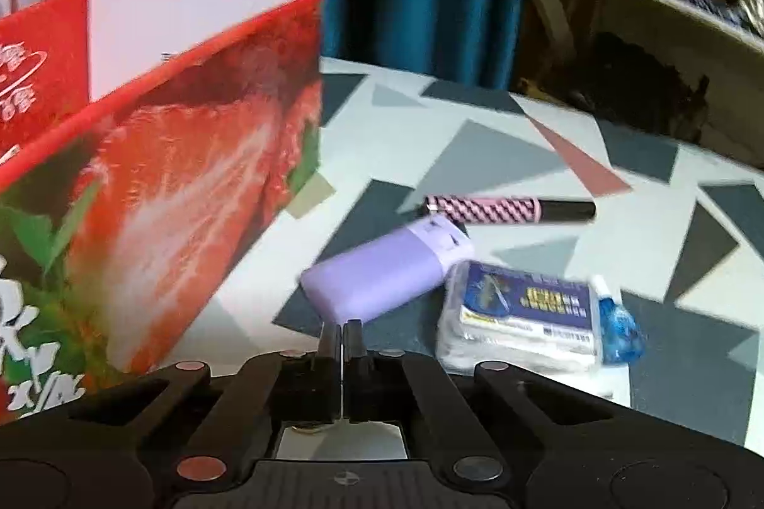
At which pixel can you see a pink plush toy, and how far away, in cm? not found
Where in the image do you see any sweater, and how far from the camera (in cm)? no sweater visible
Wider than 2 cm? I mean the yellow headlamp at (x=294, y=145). yellow headlamp not visible
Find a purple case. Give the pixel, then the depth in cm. (x=385, y=272), 23.6 cm
